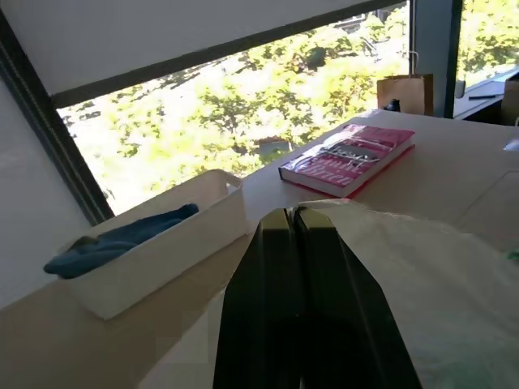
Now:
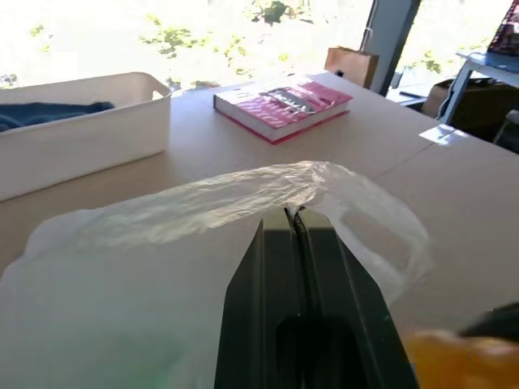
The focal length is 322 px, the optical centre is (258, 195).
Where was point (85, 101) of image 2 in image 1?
[175, 207]
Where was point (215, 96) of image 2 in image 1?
[280, 169]
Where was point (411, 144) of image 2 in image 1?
[495, 165]
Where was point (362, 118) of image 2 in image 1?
[431, 149]
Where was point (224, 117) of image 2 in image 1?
[293, 185]
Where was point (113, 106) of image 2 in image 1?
[197, 207]
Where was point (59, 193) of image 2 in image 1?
[169, 292]
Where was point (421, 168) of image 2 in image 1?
[513, 186]
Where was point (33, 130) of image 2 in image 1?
[143, 246]
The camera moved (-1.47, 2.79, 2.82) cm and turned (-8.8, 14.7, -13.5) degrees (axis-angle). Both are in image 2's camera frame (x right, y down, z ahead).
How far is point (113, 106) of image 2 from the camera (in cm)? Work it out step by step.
Same point in image 1: (197, 207)
Lens distortion: small
With the camera's turn undone = (197, 207) rotated by (8.8, -14.7, 13.5) degrees = (109, 130)
Shift in y = 130 - 106 = 24 px
Pixels from centre = 130 - 195 = -65 px
Depth = (focal length * move down - pixels from centre * move ahead) / shift = (322 * 2.79 - (-65) * 2.82) / 24 = (898.38 - (-183.3)) / 24 = 1081.68 / 24 = 45.1 cm
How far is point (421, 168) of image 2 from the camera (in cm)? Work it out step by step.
Same point in image 1: (513, 186)
Lens distortion: too large to triangulate
Depth by eye ~ 51.8 cm
